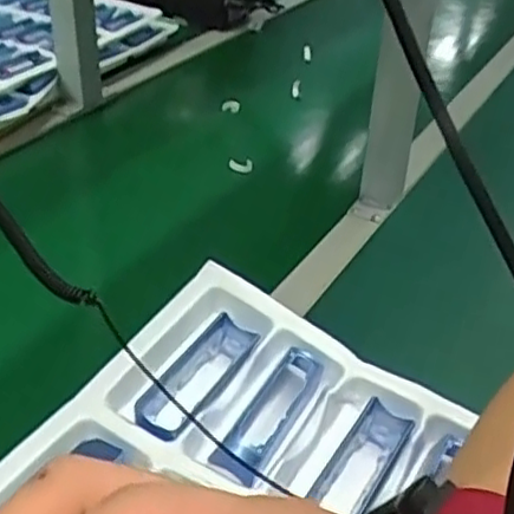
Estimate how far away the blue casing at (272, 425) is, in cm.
39.6
